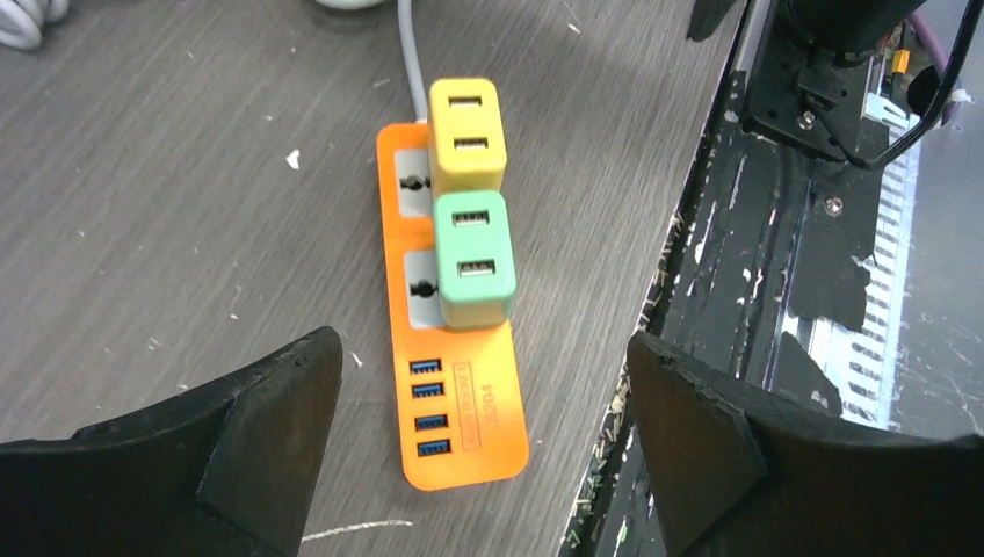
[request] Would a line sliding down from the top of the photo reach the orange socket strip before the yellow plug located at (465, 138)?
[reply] no
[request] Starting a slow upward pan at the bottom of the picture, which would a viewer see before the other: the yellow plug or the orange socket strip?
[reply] the orange socket strip
